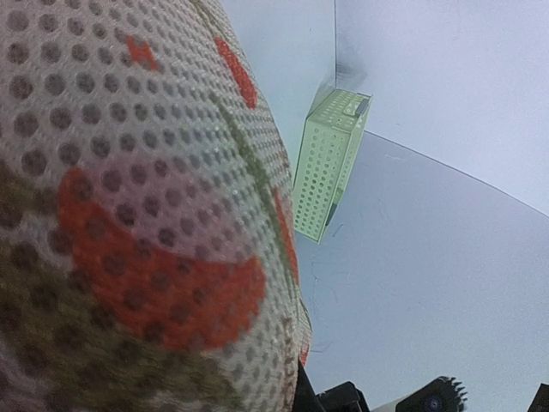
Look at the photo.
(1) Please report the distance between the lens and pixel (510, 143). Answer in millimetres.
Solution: Approximately 499 mm
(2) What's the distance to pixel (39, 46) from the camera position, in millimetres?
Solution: Approximately 36 mm
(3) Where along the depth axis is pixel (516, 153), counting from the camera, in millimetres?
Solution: Approximately 512 mm
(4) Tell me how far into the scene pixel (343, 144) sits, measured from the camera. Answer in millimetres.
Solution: Approximately 461 mm
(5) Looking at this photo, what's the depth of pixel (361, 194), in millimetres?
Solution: Approximately 775 mm
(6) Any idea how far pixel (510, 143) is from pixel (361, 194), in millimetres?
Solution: Approximately 421 mm
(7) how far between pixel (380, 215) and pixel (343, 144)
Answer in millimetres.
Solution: Approximately 368 mm
